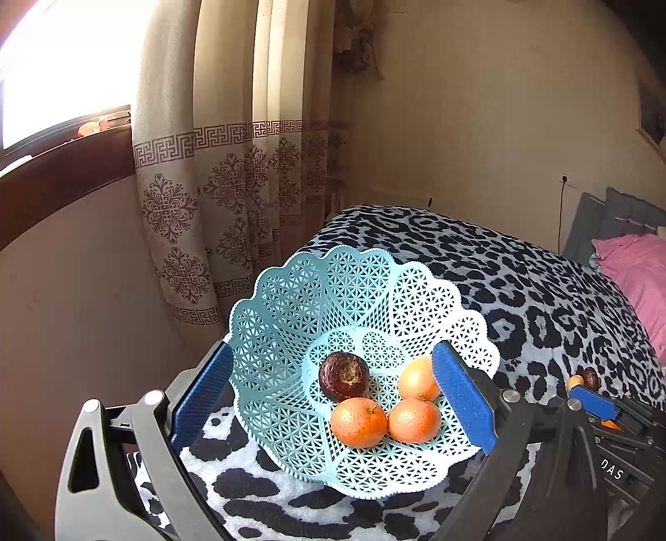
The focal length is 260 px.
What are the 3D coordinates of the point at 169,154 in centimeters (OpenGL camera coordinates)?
(-29.4, 21.7, -36.3)

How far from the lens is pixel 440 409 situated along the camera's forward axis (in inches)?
6.83

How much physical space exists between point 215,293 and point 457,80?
1.65 m

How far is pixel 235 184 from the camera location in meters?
0.54

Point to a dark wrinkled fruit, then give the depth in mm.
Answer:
(343, 374), 181 mm

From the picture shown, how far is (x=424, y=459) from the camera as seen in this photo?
13.0 centimetres

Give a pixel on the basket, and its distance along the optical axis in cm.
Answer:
(291, 316), 22.7 cm

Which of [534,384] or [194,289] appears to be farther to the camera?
[194,289]

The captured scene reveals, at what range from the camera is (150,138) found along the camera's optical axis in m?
0.34

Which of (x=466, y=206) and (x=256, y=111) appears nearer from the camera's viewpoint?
(x=256, y=111)

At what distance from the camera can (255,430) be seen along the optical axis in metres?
0.12

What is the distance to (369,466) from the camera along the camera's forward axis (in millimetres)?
132

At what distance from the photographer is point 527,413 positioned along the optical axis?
0.05 meters

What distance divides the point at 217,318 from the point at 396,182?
4.508 ft

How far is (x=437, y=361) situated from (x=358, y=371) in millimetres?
89

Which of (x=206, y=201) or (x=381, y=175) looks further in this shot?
(x=381, y=175)

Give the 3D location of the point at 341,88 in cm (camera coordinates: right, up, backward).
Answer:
(6.7, 108.6, -121.9)

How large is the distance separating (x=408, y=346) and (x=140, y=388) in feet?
2.17

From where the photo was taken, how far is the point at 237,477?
0.391 feet
